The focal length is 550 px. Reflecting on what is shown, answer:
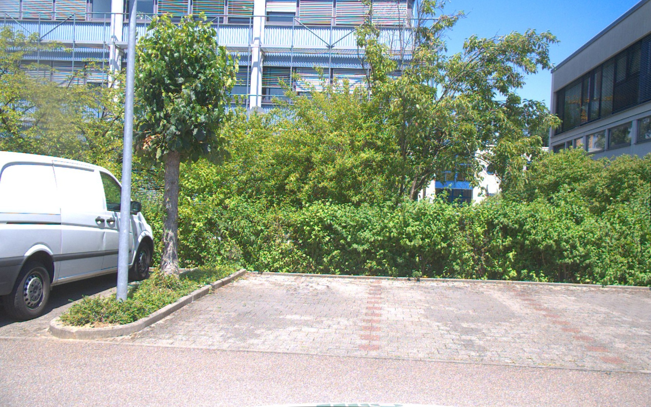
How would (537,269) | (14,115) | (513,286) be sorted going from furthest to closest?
(14,115) → (537,269) → (513,286)

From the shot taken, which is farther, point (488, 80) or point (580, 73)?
point (580, 73)

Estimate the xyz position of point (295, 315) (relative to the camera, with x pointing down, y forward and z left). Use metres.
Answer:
(1.39, 6.96, 0.45)

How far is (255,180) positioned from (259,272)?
3.49 metres

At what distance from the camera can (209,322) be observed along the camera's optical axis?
655 centimetres

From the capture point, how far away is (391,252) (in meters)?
10.5

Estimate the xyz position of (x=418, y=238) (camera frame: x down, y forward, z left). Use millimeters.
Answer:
(674, 10043, -1618)

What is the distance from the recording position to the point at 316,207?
10711 millimetres

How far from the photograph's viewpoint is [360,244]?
34.0ft

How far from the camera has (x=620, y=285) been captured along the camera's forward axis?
9.84 m

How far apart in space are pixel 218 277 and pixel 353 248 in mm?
2767

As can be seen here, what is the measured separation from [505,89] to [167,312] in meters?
11.0

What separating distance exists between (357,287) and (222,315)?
3.13 m

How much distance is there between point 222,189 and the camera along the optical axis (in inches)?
471

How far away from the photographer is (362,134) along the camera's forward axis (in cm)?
1154

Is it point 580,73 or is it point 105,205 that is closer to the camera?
point 105,205

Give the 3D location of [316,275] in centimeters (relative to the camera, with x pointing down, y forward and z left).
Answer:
(137, 1038, 28)

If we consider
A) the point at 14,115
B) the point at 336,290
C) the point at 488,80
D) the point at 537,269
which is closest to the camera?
the point at 336,290

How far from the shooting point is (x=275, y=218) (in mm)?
10881

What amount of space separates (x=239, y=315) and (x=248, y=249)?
4229mm

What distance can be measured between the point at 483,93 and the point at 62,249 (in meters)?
11.0

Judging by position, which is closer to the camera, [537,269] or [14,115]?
[537,269]

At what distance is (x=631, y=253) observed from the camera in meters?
10.3
